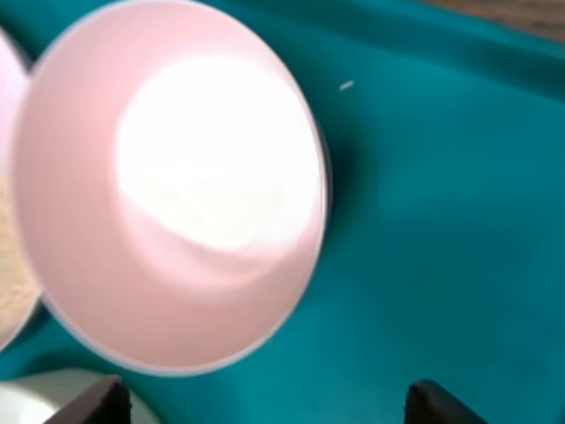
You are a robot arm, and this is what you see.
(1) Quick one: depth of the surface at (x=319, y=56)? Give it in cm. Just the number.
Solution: 19.4
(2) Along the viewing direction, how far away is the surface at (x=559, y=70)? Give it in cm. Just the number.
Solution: 15.9
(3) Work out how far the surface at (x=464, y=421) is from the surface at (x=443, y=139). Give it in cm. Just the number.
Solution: 12.1
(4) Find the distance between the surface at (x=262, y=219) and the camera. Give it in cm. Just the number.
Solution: 20.5
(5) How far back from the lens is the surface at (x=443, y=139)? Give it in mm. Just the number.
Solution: 182
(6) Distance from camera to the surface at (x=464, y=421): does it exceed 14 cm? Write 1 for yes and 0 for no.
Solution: 0
